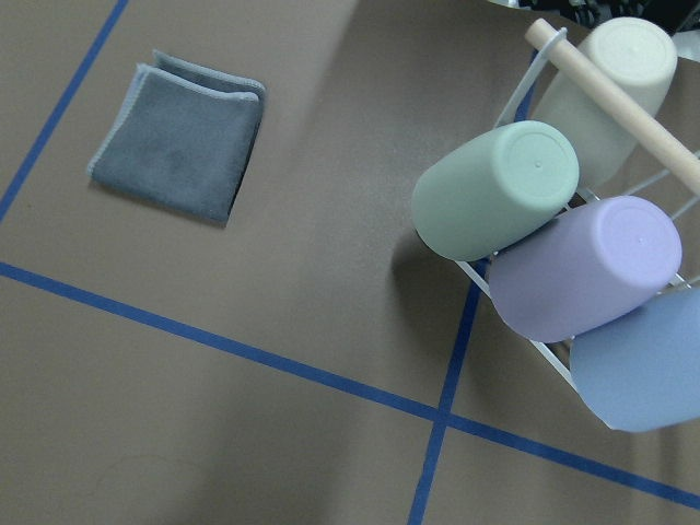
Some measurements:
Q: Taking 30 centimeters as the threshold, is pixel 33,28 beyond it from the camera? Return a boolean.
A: true
